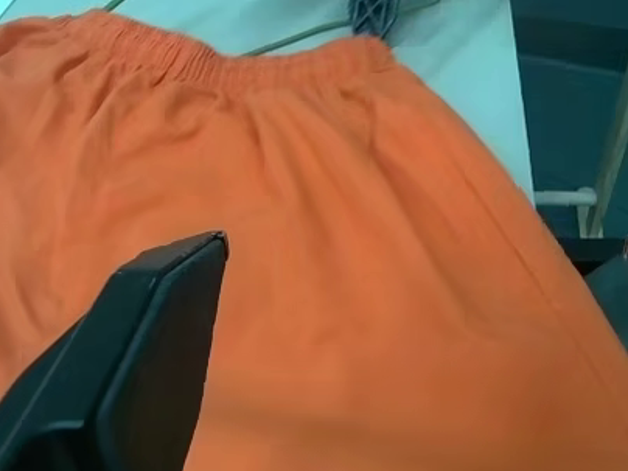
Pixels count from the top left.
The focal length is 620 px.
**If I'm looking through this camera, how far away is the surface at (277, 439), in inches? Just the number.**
9.0

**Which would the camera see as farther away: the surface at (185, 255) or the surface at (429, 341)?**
surface at (429, 341)

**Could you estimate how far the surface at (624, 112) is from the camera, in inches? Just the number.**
34.0

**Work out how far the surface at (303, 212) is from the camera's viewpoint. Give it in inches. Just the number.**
11.5

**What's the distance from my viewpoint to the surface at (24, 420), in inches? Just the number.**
2.5

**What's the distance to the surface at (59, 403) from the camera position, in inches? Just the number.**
2.5

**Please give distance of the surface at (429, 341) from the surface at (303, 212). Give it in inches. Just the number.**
3.6

